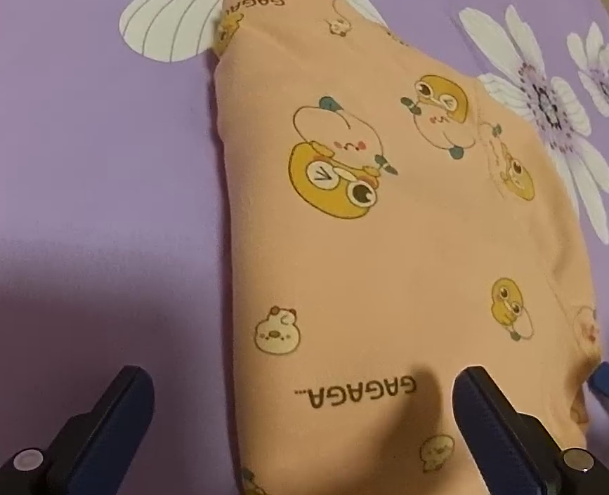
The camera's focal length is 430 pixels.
<question>what is distance of pixel <330, 440> to the camera</question>
<answer>11 cm</answer>
<question>how far away is pixel <125, 388> from the camera in this shot</question>
<answer>9 cm</answer>
<question>How far apart, point to point, are pixel <512, 1> and pixel <166, 160>?</question>
<answer>43 cm</answer>
<question>Say the depth of pixel <62, 288>.</question>
<answer>12 cm</answer>
<question>Estimate how far from the lens pixel <232, 326> is.</question>
<answer>13 cm</answer>
<question>Find the depth of pixel <512, 1>.</question>
<answer>38 cm</answer>
<question>Work out how far pixel <232, 326> is from pixel <539, 215>.</question>
<answer>17 cm</answer>
<question>farther from camera: pixel <166, 160> than pixel <539, 215>?</question>
<answer>nope</answer>
